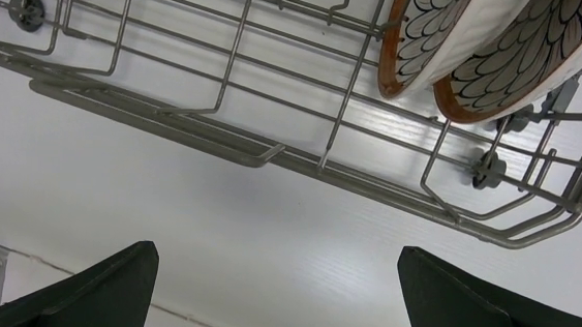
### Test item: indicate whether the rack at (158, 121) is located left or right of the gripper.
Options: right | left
left

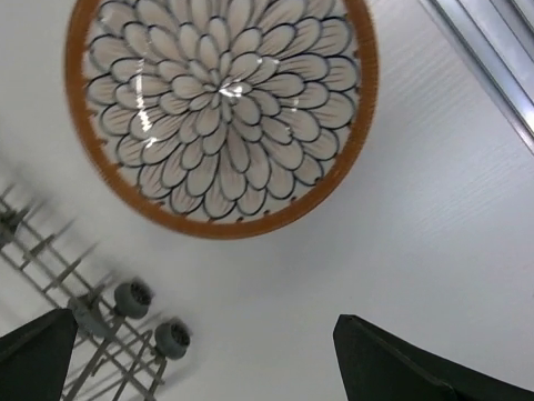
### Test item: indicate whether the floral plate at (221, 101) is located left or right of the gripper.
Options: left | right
right

